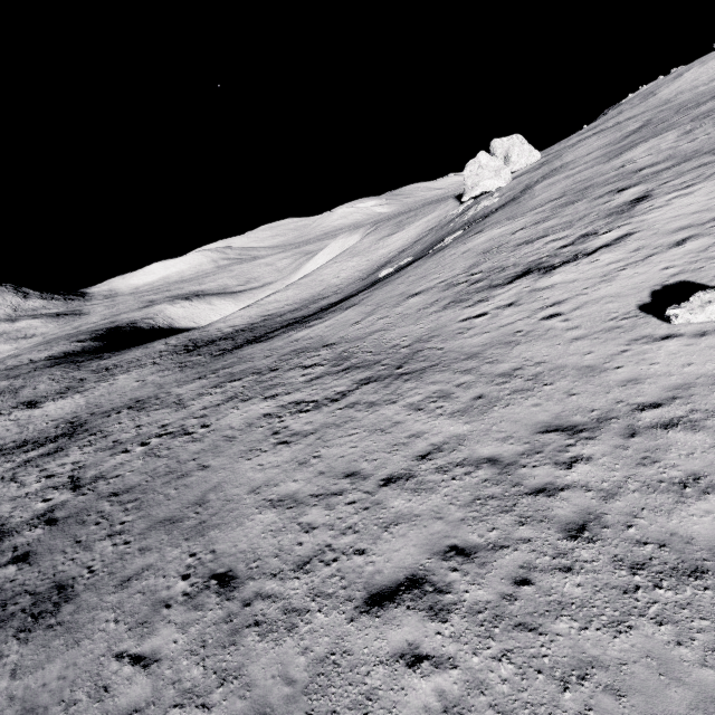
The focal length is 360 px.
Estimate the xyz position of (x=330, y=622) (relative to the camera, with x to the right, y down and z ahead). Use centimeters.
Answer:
(-53, 514, 692)

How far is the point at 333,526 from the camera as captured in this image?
9.07 meters

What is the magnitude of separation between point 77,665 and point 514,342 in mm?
15253

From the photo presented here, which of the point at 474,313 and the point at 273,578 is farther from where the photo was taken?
the point at 474,313

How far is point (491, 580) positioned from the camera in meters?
6.44

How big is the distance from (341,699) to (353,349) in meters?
15.7

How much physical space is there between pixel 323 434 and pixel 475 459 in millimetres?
5999

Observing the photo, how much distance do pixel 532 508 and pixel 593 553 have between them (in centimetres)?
131

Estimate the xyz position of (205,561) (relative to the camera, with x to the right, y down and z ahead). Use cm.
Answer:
(-415, 555, 973)

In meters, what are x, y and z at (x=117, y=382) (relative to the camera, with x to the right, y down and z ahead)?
(-28.55, 2.99, 42.59)

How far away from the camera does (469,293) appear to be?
1933 cm

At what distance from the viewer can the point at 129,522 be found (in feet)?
42.4

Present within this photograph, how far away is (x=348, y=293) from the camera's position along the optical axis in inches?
1778

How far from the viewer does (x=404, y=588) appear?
6938mm

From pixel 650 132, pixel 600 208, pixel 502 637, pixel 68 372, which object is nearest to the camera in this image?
pixel 502 637

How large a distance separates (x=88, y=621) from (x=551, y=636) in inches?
431

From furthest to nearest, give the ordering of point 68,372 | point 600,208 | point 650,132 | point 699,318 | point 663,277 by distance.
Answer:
point 68,372 → point 650,132 → point 600,208 → point 663,277 → point 699,318

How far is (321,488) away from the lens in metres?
10.6

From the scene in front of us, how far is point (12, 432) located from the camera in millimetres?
35406

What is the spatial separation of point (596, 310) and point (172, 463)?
18.3 meters

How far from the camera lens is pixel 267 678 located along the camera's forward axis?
254 inches

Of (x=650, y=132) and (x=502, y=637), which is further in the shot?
(x=650, y=132)

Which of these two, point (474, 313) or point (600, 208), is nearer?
point (474, 313)
